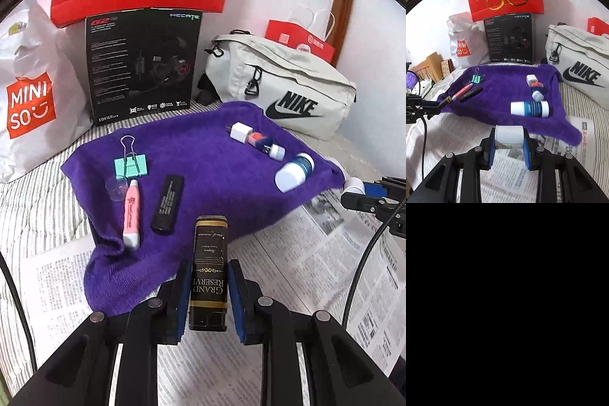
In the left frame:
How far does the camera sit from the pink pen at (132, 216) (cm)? 18.7 centimeters
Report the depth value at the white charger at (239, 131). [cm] 30.1 centimeters
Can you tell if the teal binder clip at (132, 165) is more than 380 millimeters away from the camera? No
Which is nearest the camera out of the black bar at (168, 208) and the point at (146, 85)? The black bar at (168, 208)
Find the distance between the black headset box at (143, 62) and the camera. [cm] 27.0 centimeters
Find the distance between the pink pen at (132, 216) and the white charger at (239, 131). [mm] 218 millimeters
